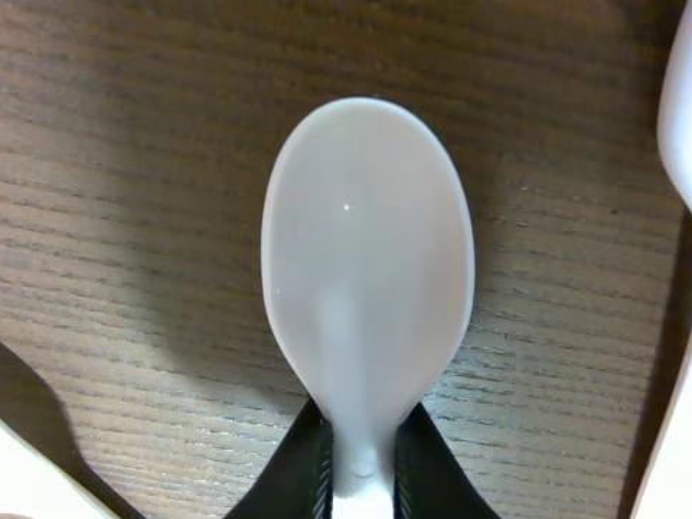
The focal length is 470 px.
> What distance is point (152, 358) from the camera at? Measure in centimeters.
9.0 centimeters
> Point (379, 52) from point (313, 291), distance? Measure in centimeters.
3.9 centimeters
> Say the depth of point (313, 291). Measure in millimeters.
79 millimeters
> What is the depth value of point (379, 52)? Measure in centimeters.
6.6 centimeters
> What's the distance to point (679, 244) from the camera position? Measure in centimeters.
7.7 centimeters
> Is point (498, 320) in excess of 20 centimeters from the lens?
no
